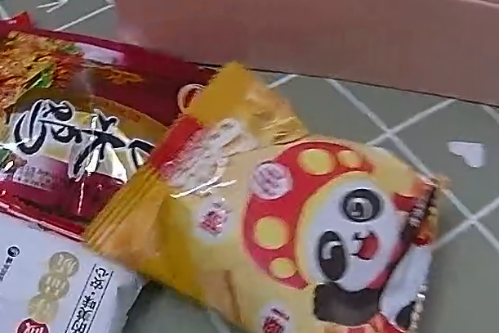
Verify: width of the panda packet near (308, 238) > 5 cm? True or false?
true
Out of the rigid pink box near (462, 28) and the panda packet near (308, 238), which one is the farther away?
rigid pink box
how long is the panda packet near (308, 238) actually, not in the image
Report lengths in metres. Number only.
0.096
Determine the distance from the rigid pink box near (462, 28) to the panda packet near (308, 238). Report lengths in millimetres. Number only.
112
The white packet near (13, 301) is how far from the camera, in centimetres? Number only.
18.0
